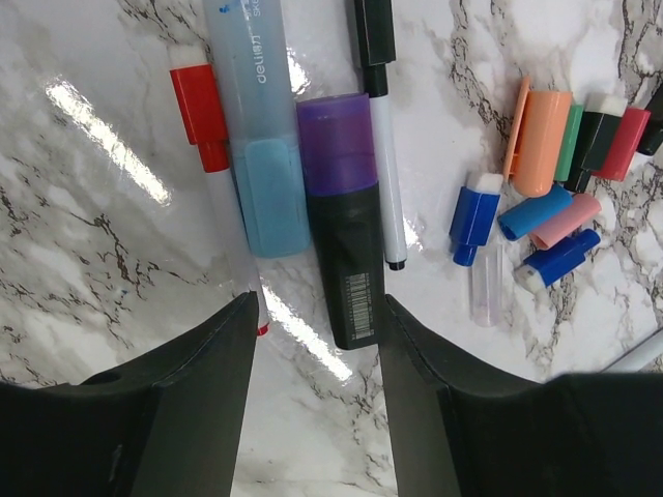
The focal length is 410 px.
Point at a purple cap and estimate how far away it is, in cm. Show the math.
Pixel: (335, 123)
Endpoints: (331, 98), (342, 192)
Size in pixels = sqrt((342 - 331)^2 + (192 - 98)^2) = 95 px
True size: about 3.2 cm
Distance = focal length * true size / size in pixels = 410 * 3.2 / 95 = 13.8 cm
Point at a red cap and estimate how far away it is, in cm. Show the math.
Pixel: (194, 83)
Endpoints: (190, 67), (218, 171)
Size in pixels = sqrt((218 - 190)^2 + (171 - 67)^2) = 108 px
True size: about 3.4 cm
Distance = focal length * true size / size in pixels = 410 * 3.4 / 108 = 12.9 cm
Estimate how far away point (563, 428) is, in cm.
3.6
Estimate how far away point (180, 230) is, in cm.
15.6
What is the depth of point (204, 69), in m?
0.13
